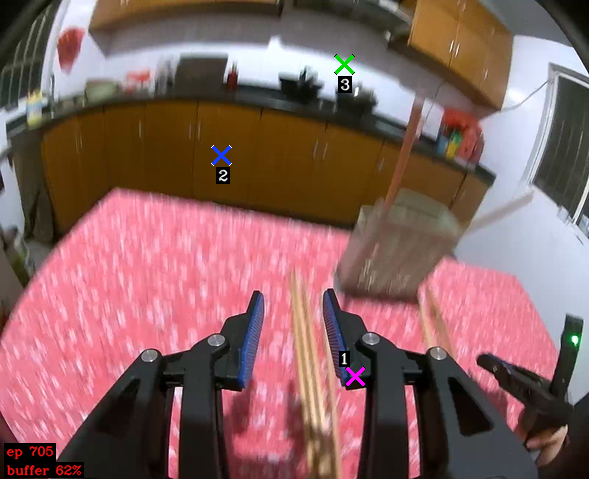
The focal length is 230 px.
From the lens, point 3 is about 53.2 inches away.
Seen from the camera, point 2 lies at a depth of 49.3 inches.
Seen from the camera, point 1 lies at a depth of 2.5 inches.
